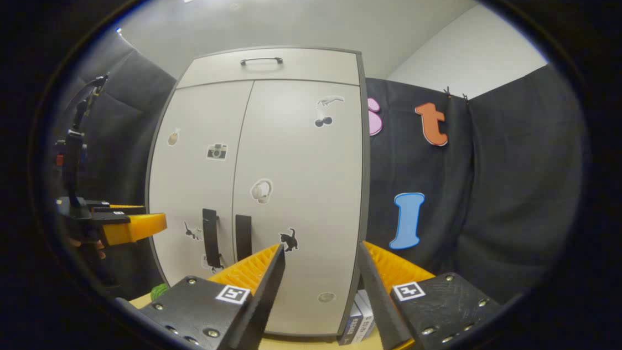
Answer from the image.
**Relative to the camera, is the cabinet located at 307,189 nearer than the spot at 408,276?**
No

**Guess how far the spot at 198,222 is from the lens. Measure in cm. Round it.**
32 cm or so.

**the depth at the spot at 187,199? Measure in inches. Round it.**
It's about 13 in away.

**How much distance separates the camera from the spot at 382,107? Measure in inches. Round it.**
30 in or so.

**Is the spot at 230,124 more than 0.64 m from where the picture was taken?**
No

